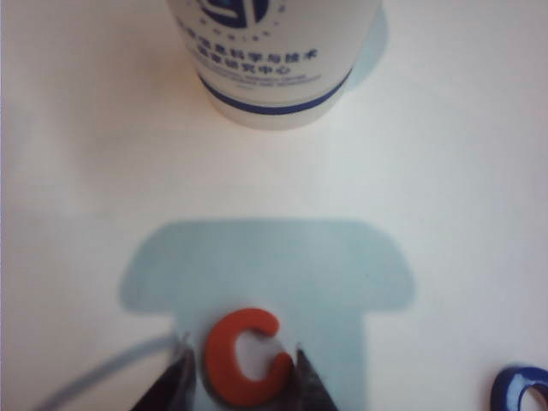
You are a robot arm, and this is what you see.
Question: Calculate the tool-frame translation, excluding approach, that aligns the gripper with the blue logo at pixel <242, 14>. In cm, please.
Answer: right: 0.1; up: 7.3

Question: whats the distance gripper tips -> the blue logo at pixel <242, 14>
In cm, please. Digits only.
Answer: 7.8

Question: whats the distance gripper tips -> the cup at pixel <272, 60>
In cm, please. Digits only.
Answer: 7.3

